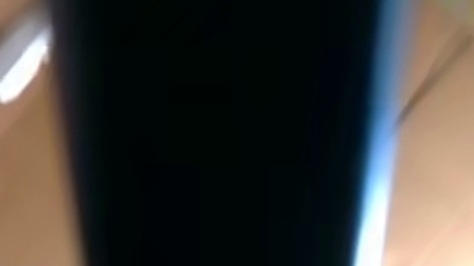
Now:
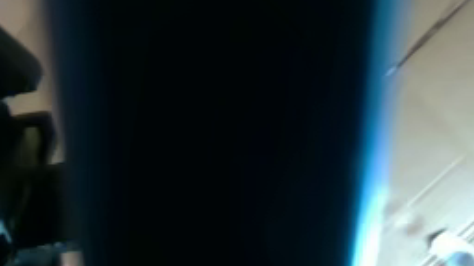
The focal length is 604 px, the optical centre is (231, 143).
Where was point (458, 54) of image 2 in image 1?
[444, 115]
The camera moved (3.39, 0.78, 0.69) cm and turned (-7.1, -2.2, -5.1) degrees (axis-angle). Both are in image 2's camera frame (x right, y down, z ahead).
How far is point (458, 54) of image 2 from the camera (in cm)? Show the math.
Same point in image 1: (444, 115)
Lens distortion: small
Without the rotation = (444, 115) rotated by (7.1, 2.2, 5.1) degrees = (478, 59)
Shift in x = 478 - 458 = 20 px
Pixels from centre = 478 - 231 = 247 px
Depth = (focal length * move right - pixels from centre * move ahead) / shift = (604 * 3.39 - 247 * 0.69) / 20 = (2047.56 - 170.43) / 20 = 1877.13 / 20 = 93.9 cm
